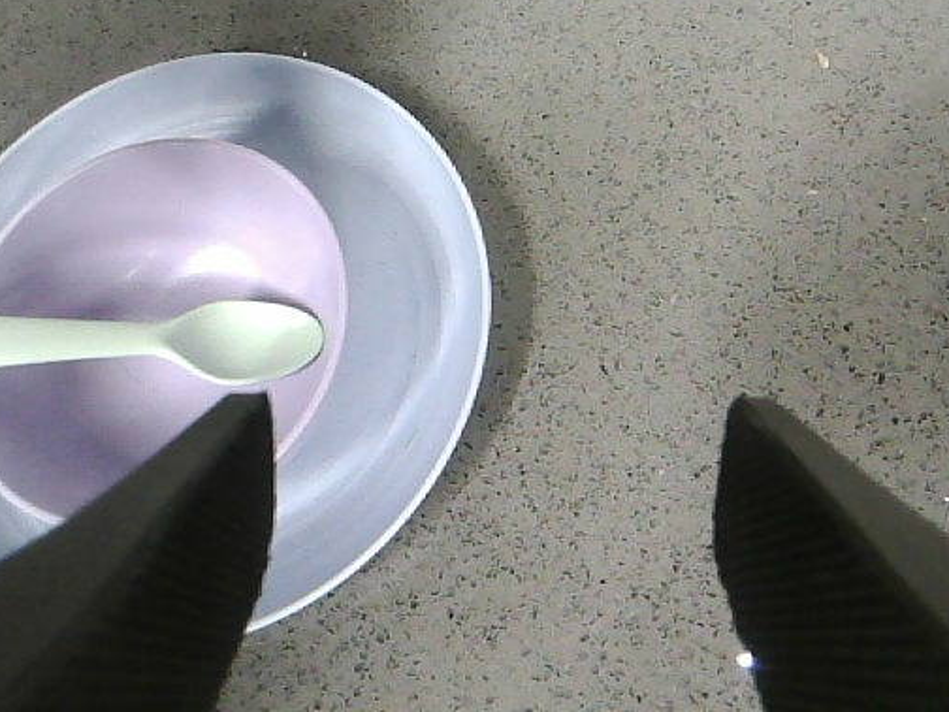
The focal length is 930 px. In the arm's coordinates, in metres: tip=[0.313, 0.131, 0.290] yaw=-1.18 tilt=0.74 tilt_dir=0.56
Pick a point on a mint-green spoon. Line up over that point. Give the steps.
Mint-green spoon: at (236, 343)
Going straight down, the gripper lands at: (584, 543)
Offset right in the image ≈ -0.123 m
Offset up in the image ≈ 0.066 m
Image right, in the arm's axes = (cos(yaw), sin(yaw)) = (cos(-1.18), sin(-1.18)) = (0.381, -0.925)
Image up, in the arm's axes = (-sin(yaw), cos(yaw)) = (0.925, 0.381)
Move = offset right × image right + offset up × image up = -0.123 × (0.381, -0.925) + 0.066 × (0.925, 0.381) = (0.014, 0.139) m
Goal = tip + move = (0.313, 0.131) + (0.014, 0.139) = (0.327, 0.270) m
Distance to move = √(0.014² + 0.139²) = 0.140 m
Lined up to begin with (within 0.02 m)? 0.140 ≥ 0.02, so no
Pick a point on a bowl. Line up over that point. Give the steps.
Bowl: at (157, 230)
Going straight down, the gripper lands at: (584, 543)
Offset right in the image ≈ -0.159 m
Offset up in the image ≈ 0.111 m
Image right, in the arm's axes = (cos(yaw), sin(yaw)) = (cos(-1.18), sin(-1.18)) = (0.381, -0.925)
Image up, in the arm's axes = (-sin(yaw), cos(yaw)) = (0.925, 0.381)
Move = offset right × image right + offset up × image up = -0.159 × (0.381, -0.925) + 0.111 × (0.925, 0.381) = (0.042, 0.189) m
Goal = tip + move = (0.313, 0.131) + (0.042, 0.189) = (0.355, 0.320) m
Distance to move = √(0.042² + 0.189²) = 0.194 m
Lined up to begin with (within 0.02 m)? 0.194 ≥ 0.02, so no
